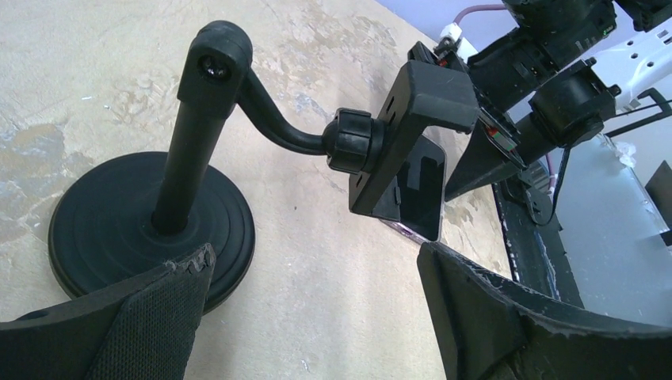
> Can you tell me which is farther away, the black phone stand at pixel (197, 143) or point (131, 85)?
In this photo, of the black phone stand at pixel (197, 143) and point (131, 85), the more distant one is point (131, 85).
> what depth is point (330, 312) at
I need it in centimetres.
The picture puts point (330, 312) at a depth of 24.7 cm.
> I'd like to know how much farther point (600, 295) is than point (169, 331) from where the camera is. I need it in centimetres.
The difference in camera distance, point (600, 295) minus point (169, 331), is 33.8 cm.
> At what distance from the camera does point (543, 277) appear, in centimetres?
Along the camera's viewing axis, point (543, 277) is 40.6 cm out.
> Which is nearer in depth, point (348, 300) or point (481, 239)?
Between point (348, 300) and point (481, 239), the one that comes first in depth is point (348, 300).
> Find the real distance, not the image one, between point (600, 295) and the black phone stand at pixel (197, 143). I need it in centimetres.
Point (600, 295) and the black phone stand at pixel (197, 143) are 53.0 cm apart.
> How far apart are point (543, 277) and point (481, 239) in real space, point to point, in centimetres?
The real-world distance between point (543, 277) and point (481, 239) is approximately 9.7 cm.
